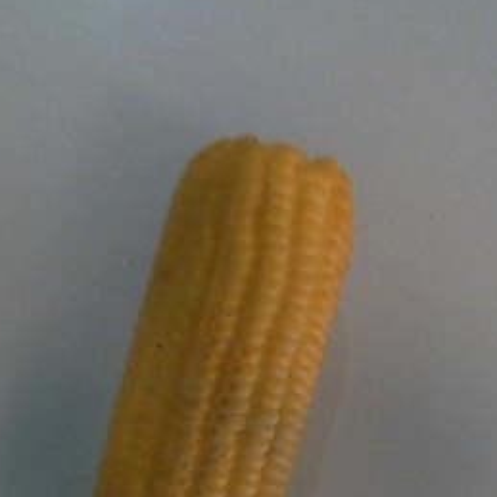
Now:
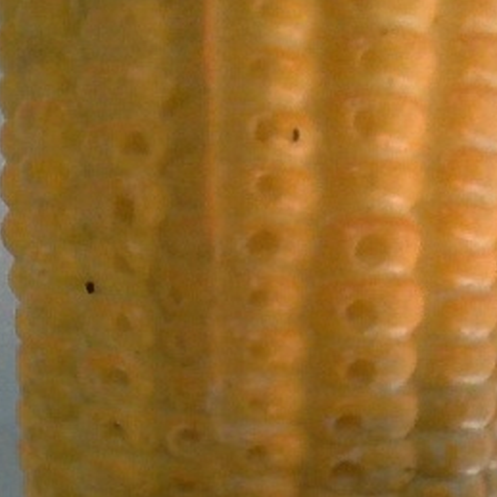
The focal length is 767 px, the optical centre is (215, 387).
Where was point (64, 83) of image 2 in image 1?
[159, 299]
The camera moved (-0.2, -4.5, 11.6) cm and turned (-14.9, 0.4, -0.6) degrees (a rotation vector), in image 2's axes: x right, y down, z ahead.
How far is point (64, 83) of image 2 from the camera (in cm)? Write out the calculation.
In image 1: (159, 299)
Lens distortion: small
Corrected for the turn = (159, 299) rotated by (14.9, -0.4, 0.6) degrees = (152, 85)
Shift in x = 152 - 64 = 88 px
Pixels from centre = 152 - 215 = -63 px
Depth = (focal length · move right - pixels from centre · move ahead) / shift = (767 · (-0.2) - (-63) · 11.6) / 88 = (-153.4 - (-730.8)) / 88 = 577.4 / 88 = 6.6 cm
